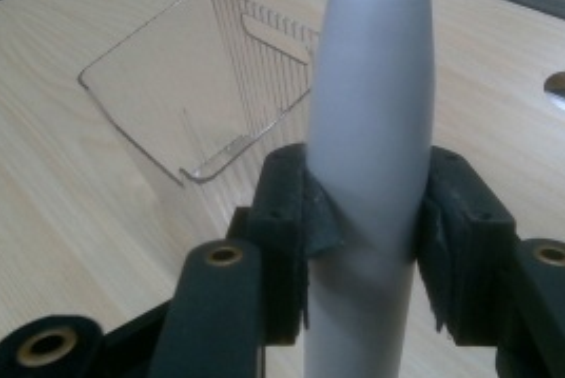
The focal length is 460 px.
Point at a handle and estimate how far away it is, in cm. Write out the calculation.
Position in the image: (372, 174)
Endpoints: (308, 145), (428, 154)
Size in the image = sqrt((428 - 308)^2 + (154 - 145)^2) = 120 px
True size ≈ 2.3 cm
Distance = focal length * true size / size in the image = 460 * 2.3 / 120 = 8.8 cm
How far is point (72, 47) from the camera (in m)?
0.432
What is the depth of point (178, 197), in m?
0.226
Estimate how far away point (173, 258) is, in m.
0.276
